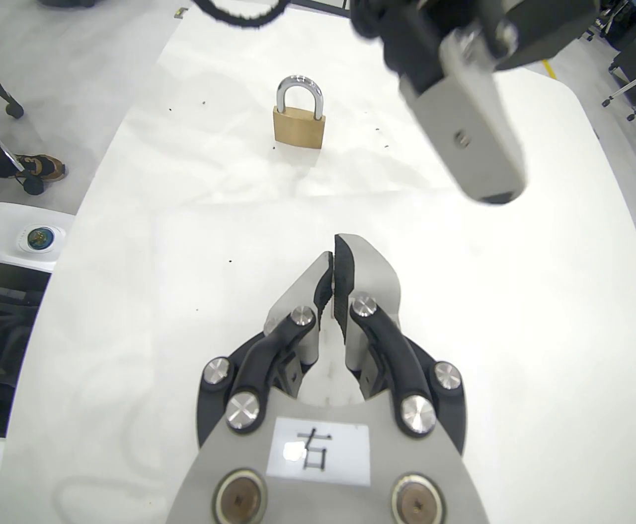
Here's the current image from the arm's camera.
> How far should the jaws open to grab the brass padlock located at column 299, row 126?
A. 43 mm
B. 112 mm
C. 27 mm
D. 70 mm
A
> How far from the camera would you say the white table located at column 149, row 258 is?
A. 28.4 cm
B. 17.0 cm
B
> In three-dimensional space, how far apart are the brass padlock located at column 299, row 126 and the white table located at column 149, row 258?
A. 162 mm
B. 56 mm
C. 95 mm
A
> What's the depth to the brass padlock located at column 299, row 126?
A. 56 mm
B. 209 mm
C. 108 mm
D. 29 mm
B
